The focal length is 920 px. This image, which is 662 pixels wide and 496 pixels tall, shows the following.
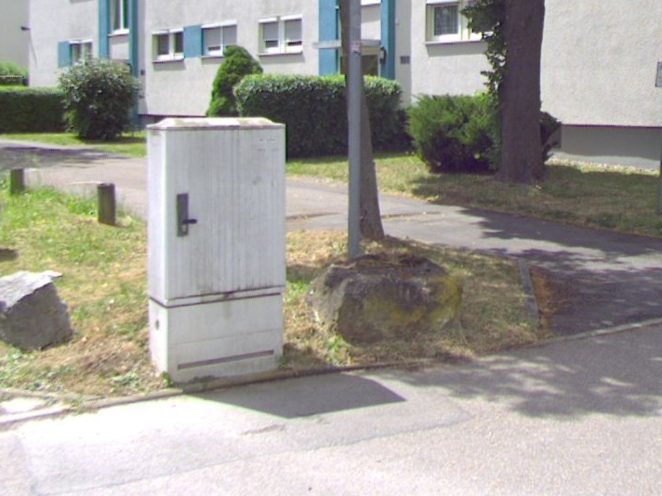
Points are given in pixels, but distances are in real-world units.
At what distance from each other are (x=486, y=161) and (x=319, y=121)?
155 inches

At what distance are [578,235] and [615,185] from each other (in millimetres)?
3590

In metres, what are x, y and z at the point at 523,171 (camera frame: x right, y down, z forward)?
(2.73, -1.02, 12.84)

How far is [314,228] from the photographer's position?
10.3m

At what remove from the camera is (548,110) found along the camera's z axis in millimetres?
15462

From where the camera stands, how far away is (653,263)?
799cm

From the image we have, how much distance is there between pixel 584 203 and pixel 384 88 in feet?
28.4

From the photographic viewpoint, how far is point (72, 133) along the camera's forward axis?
26054mm

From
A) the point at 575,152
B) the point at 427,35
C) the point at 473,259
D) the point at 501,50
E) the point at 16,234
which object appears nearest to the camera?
the point at 473,259

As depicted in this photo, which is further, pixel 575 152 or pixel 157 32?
pixel 157 32

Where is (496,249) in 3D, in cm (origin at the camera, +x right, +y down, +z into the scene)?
(160, 3, 888)

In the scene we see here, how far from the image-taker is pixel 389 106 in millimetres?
19553

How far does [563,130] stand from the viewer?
1779 centimetres

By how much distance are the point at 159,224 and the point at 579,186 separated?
29.2ft

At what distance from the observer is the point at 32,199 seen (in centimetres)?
1063

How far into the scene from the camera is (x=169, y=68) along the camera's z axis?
1206 inches

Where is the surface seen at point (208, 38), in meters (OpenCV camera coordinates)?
(-3.74, -6.22, 28.73)

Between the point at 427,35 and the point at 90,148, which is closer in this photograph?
the point at 427,35

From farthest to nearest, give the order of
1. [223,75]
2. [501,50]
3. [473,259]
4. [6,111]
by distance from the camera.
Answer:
[6,111] → [223,75] → [501,50] → [473,259]

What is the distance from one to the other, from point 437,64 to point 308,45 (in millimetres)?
5087

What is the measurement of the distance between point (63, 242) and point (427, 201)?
19.2ft

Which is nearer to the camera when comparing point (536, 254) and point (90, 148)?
point (536, 254)

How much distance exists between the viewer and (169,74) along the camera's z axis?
1208 inches
